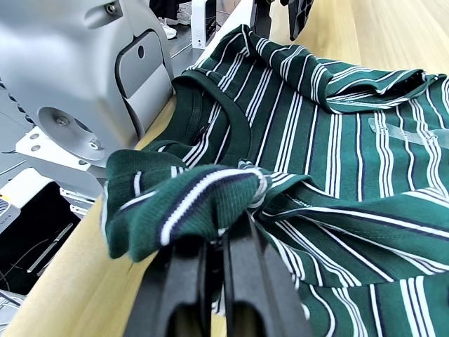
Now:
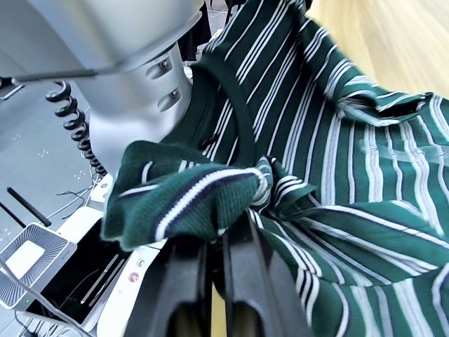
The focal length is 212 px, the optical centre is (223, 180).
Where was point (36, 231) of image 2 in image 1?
out of view
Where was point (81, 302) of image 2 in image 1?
[28, 271]
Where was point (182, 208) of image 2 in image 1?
moved
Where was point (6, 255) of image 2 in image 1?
out of view
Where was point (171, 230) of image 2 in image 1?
on the gripper
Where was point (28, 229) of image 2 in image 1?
out of view
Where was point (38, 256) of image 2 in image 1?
out of view
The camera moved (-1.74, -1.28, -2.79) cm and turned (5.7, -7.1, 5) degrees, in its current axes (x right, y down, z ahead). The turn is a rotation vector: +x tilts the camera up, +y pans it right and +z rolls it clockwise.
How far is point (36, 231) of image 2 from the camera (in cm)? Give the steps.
Match in image 1: out of view, so can't triangulate
Depth ≈ 65.0 cm
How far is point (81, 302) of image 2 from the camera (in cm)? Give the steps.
Match in image 1: (28, 271)
Lens distortion: small
With the camera's turn undone = (28, 271) rotated by (-5.7, 7.1, -5) degrees = (72, 302)
Shift in x = 72 - 81 = -9 px, too small to triangulate
Depth ≈ 71.9 cm
